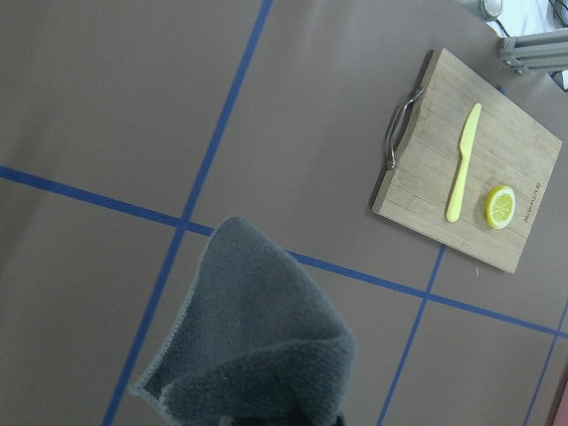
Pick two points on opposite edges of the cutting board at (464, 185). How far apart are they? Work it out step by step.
Real size ≈ 23.7 cm
Edge pixels: (442, 242), (500, 93)
Apparent size = √((500 - 442)² + (242 - 93)²) = 160 px
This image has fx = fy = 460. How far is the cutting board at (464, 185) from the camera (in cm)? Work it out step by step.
Distance = focal length · real size / apparent size = 460 · 23.7 / 160 = 68.1 cm
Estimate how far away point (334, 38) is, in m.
0.55
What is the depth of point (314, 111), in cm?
54.9
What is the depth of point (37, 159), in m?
0.41
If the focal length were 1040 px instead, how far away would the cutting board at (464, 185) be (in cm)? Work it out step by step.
Distance = focal length · real size / apparent size = 1040 · 23.7 / 160 = 154.1 cm
